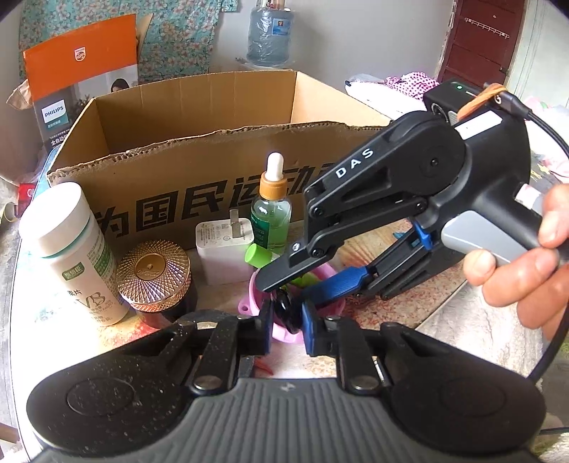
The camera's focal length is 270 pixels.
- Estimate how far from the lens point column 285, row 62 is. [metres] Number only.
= 1.394
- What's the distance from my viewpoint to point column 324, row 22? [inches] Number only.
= 56.0
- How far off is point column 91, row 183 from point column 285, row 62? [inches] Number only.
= 65.7
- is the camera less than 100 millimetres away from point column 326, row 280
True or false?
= false
